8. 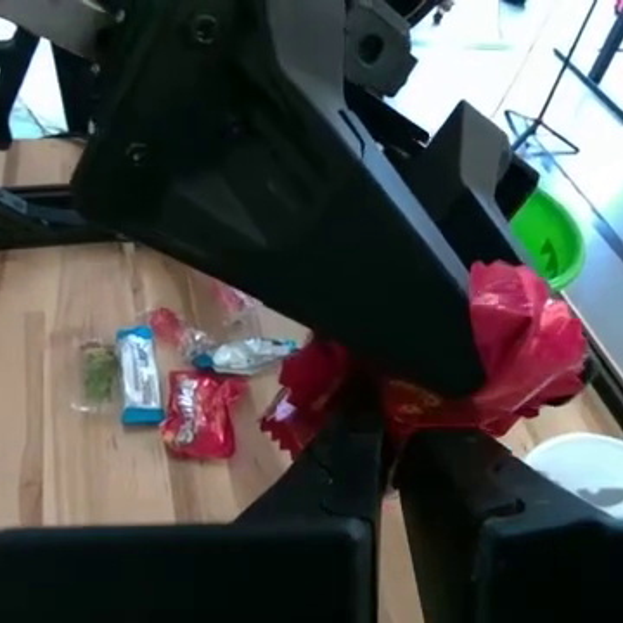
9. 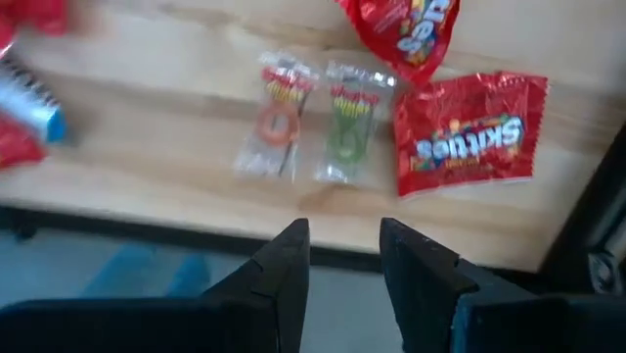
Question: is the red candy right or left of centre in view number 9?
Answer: right

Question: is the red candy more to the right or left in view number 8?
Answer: left

